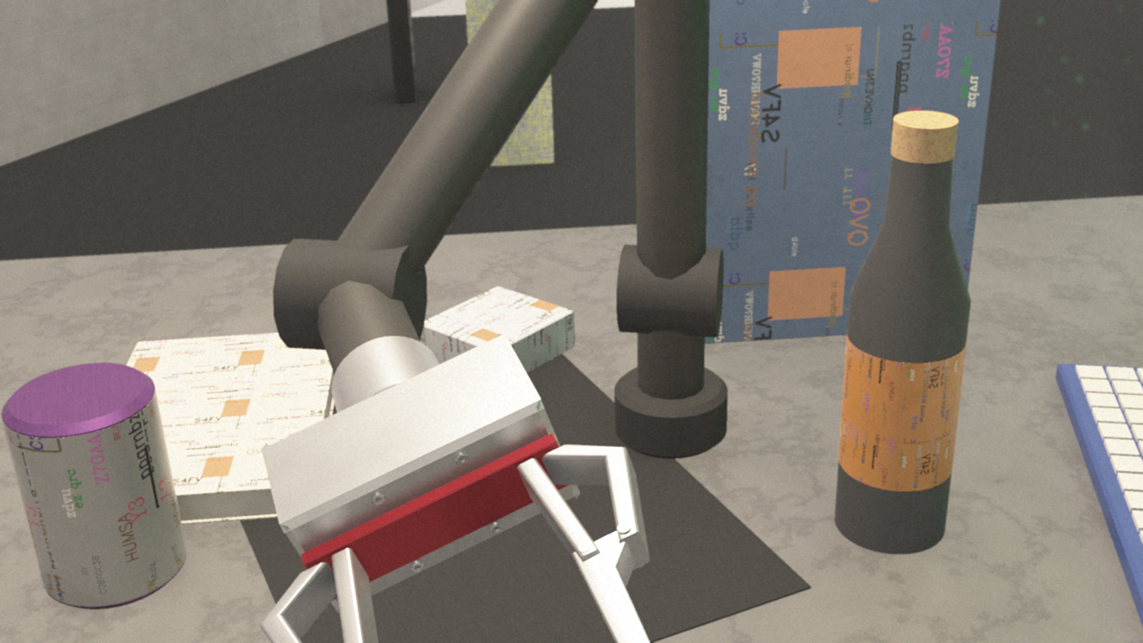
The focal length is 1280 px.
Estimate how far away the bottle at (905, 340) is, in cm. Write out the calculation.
Physical size: about 23.5 cm
Opposite edges: (884, 552), (929, 111)
Size in pixels = sqrt((929 - 884)^2 + (552 - 111)^2) = 443 px
Distance from the camera = focal length * physical size / size in pixels = 1280 * 23.5 / 443 = 67.9 cm
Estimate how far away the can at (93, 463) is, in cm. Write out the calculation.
Physical size: about 12.6 cm
Opposite edges: (69, 366), (128, 603)
Size in pixels = sqrt((128 - 69)^2 + (603 - 366)^2) = 244 px
Distance from the camera = focal length * physical size / size in pixels = 1280 * 12.6 / 244 = 66.1 cm
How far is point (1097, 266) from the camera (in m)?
1.03
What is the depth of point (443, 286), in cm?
102.9
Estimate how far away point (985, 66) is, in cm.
84.9
